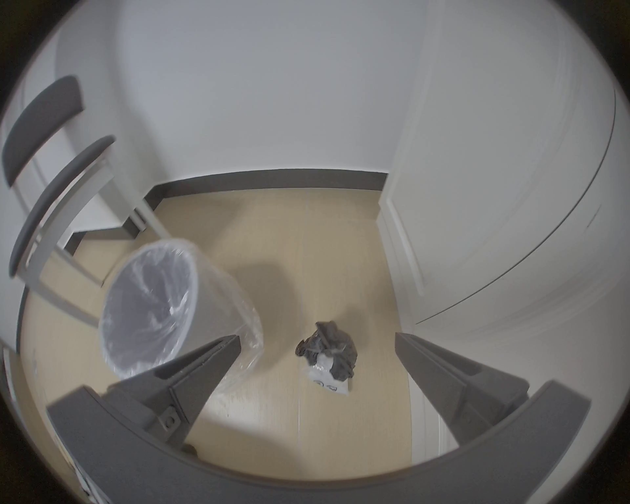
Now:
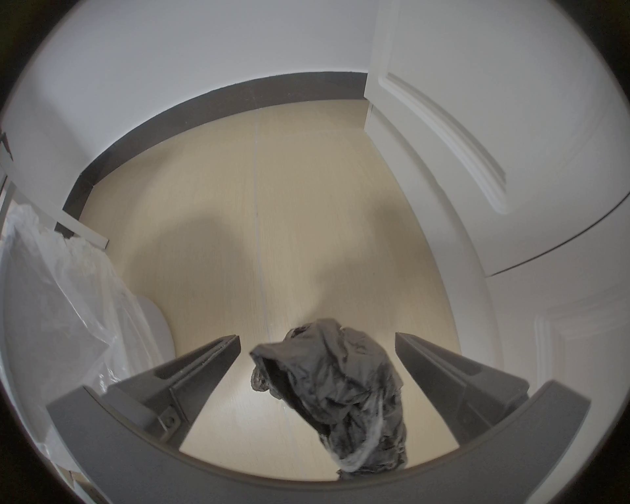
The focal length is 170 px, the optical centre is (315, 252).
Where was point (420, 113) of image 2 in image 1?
[399, 233]
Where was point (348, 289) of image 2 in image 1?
[345, 318]
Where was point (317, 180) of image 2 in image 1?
[340, 255]
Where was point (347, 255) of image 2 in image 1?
[348, 301]
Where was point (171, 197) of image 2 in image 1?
[247, 241]
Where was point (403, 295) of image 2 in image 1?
[375, 327]
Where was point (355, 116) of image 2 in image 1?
[373, 207]
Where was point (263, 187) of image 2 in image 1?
[309, 253]
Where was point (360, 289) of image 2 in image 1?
[351, 320]
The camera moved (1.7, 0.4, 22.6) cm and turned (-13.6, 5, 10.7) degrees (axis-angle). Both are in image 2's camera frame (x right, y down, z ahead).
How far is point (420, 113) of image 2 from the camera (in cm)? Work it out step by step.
Same point in image 1: (399, 233)
Lens distortion: too large to triangulate
Depth ≈ 16.0 cm
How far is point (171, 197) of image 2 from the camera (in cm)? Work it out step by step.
Same point in image 1: (247, 241)
Lens distortion: too large to triangulate
Depth ≈ 28.4 cm
